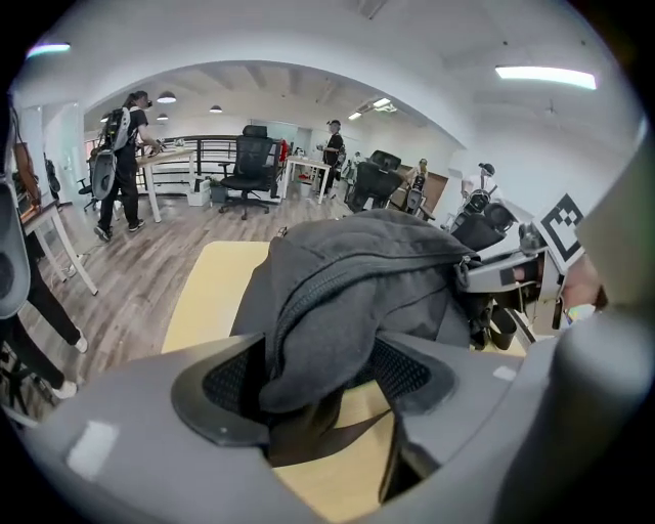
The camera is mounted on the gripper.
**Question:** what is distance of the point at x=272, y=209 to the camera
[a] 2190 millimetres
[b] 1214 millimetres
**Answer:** a

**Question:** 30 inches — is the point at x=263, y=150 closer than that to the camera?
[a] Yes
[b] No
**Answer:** b

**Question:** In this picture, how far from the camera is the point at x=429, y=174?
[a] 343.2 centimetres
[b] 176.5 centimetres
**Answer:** a

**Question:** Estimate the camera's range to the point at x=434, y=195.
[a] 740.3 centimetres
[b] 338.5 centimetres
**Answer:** b

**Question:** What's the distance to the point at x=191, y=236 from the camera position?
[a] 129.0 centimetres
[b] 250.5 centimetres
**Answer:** a

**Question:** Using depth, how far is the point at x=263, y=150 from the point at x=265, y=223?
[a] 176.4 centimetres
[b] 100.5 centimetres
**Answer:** b

